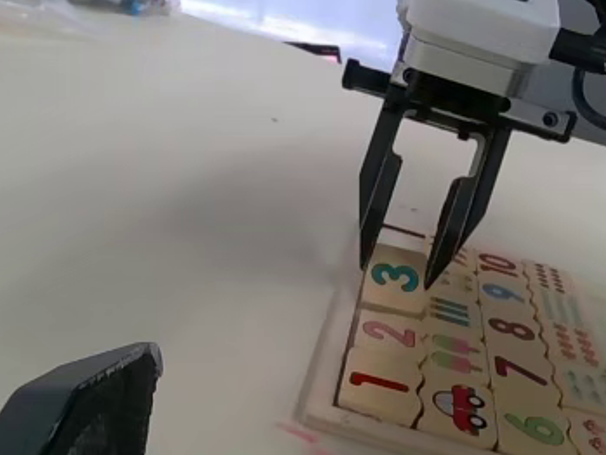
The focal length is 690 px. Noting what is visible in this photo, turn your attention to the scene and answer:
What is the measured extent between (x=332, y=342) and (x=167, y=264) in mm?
77

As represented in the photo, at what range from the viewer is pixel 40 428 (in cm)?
6.6

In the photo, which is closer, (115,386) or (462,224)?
(115,386)

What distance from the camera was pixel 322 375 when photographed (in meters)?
0.231

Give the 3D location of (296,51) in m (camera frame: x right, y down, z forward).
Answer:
(-0.007, -0.209, 0.840)

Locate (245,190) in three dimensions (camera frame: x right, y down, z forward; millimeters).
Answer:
(-31, -20, 377)

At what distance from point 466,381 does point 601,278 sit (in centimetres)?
18.8

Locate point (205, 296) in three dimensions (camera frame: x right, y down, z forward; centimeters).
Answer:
(-3.7, 2.7, 26.4)

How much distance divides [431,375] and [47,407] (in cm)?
19.0

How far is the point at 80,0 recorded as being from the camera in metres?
0.769

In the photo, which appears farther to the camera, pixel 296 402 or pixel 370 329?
pixel 370 329

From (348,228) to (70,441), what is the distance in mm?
297

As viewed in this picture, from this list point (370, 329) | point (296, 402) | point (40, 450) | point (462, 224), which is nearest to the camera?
point (40, 450)

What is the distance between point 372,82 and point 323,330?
12.1 cm

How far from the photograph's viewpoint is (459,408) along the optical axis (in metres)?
0.226

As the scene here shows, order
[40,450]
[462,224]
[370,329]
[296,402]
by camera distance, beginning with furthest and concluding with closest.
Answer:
[462,224], [370,329], [296,402], [40,450]

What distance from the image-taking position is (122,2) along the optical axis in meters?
0.793

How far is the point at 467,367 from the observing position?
253mm

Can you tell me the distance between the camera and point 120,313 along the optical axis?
24.1cm

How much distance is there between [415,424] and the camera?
8.50 inches

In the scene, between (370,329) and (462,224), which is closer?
(370,329)

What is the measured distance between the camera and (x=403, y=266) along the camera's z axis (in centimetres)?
32.3

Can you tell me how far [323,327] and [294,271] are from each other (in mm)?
43
